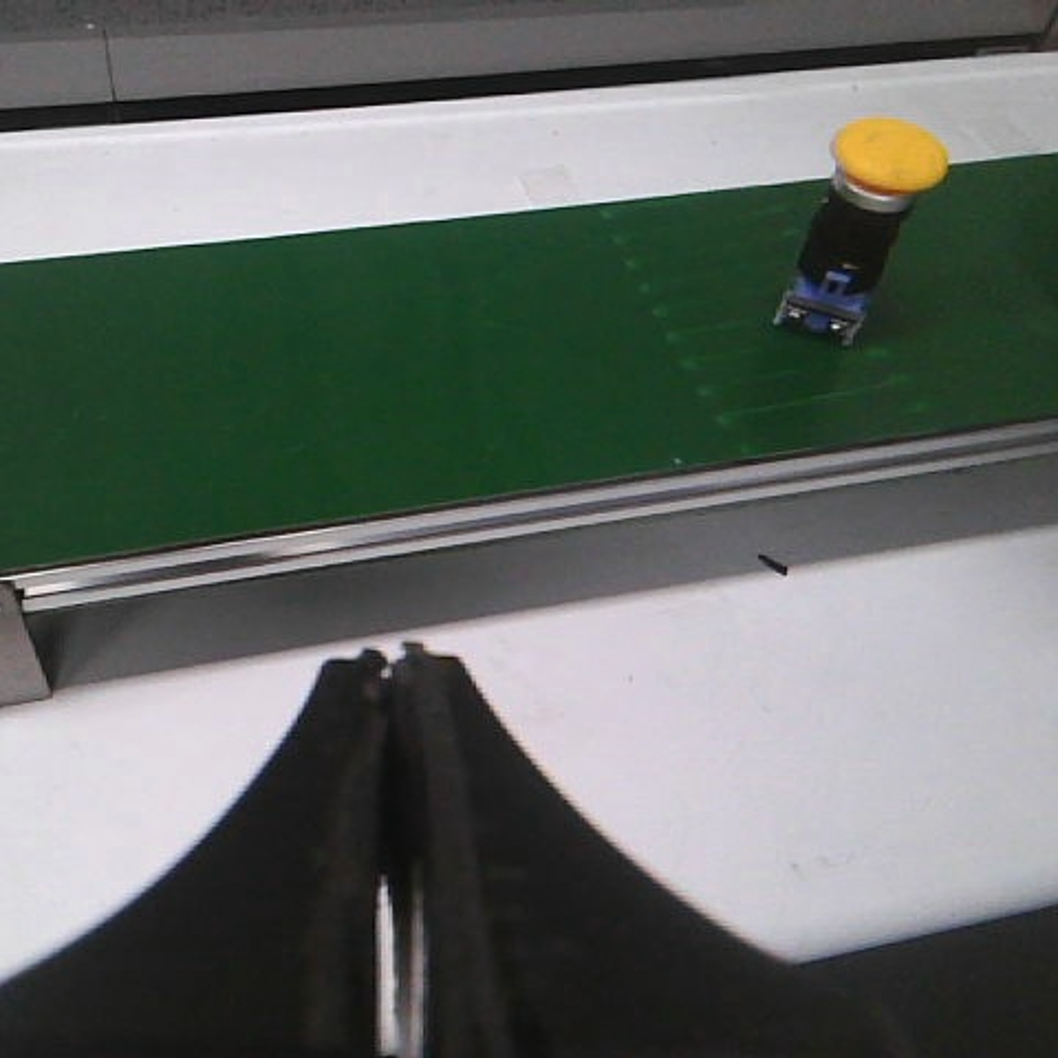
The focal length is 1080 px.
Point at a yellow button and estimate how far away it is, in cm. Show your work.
Pixel: (889, 155)
Endpoints: (834, 155), (946, 155)
Size in pixels = 946 - 834 = 112 px
Real size ≈ 3.6 cm
Depth = focal length · real size / size in pixels = 1080 · 3.6 / 112 = 34.7 cm
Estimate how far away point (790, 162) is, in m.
0.612
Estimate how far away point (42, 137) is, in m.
0.592
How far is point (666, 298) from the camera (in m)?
0.425
